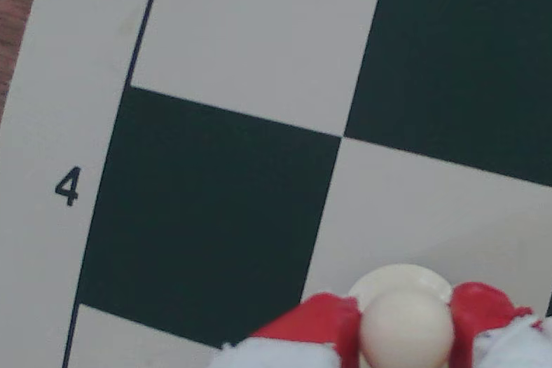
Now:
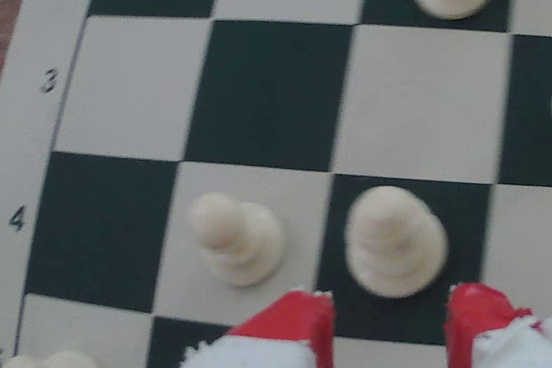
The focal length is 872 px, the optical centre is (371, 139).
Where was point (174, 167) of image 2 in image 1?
[332, 145]
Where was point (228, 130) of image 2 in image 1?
[418, 101]
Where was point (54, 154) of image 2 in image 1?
[130, 91]
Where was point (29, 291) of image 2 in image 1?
[83, 301]
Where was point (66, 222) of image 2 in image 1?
[143, 204]
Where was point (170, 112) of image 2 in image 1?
[326, 54]
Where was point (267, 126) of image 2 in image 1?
[481, 103]
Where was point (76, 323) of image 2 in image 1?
[152, 357]
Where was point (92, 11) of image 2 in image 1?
out of view
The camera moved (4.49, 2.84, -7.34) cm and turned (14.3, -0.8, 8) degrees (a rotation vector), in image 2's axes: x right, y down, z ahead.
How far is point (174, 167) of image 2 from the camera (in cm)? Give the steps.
In image 1: (332, 145)
Lens distortion: small
With the camera's turn undone = (332, 145) rotated by (-14.3, 0.8, -8) degrees = (360, 372)
Disparity in y = 372 - 167 = 205 px
Pixels from centre = 372 - 139 = 233 px
Depth = (focal length * move down - pixels from centre * move ahead) / disparity = (872 * 2.84 - 233 * (-7.34)) / 205 = (2476.48 - (-1710.22)) / 205 = 4186.7 / 205 = 20.4 cm
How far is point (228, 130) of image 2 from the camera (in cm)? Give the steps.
In image 1: (418, 101)
Lens distortion: small
With the camera's turn undone = (418, 101) rotated by (-14.3, 0.8, -8) degrees = (441, 313)
Disparity in x = 441 - 228 = 213 px
Pixels from centre = 441 - 371 = 70 px
Depth = (focal length * move right - pixels from centre * move ahead) / disparity = (872 * 4.49 - 70 * (-7.34)) / 213 = (3915.28 - (-513.8)) / 213 = 4429.08 / 213 = 20.8 cm
